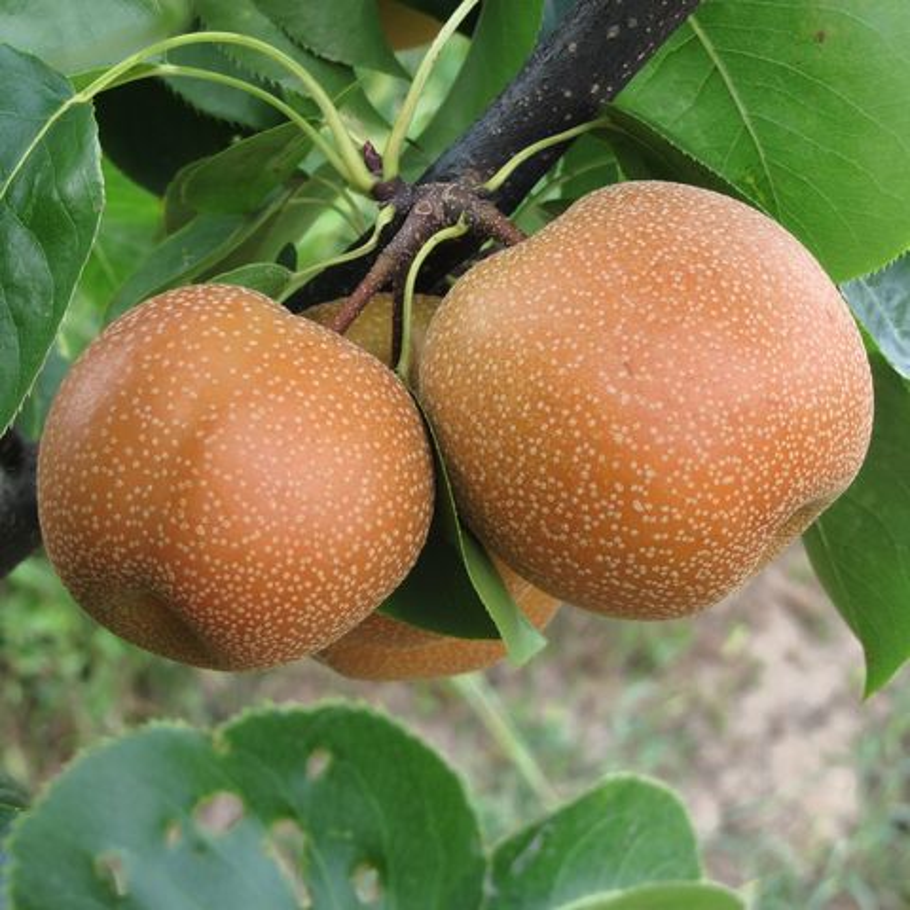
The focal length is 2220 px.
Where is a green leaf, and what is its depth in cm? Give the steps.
Position in the image: (461, 582)
Edges: (425, 421), (514, 662)
Size in pixels = sqrt((514 - 425)^2 + (662 - 421)^2) = 257 px
Real size ≈ 5.4 cm
Depth = focal length * real size / size in pixels = 2220 * 5.4 / 257 = 46.6 cm
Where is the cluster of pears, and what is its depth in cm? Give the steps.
Position in the image: (533, 416)
Edges: (44, 524), (863, 359)
Size in pixels = sqrt((863 - 44)^2 + (524 - 359)^2) = 835 px
Real size ≈ 16.1 cm
Depth = focal length * real size / size in pixels = 2220 * 16.1 / 835 = 42.8 cm
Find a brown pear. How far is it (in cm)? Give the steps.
Position in the image: (647, 399)
Edges: (450, 471), (852, 323)
Size in pixels = sqrt((852 - 450)^2 + (471 - 323)^2) = 428 px
Real size ≈ 8.3 cm
Depth = focal length * real size / size in pixels = 2220 * 8.3 / 428 = 43.1 cm
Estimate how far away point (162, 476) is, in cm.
41.8
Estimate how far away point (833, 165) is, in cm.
48.7
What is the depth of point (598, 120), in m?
0.472
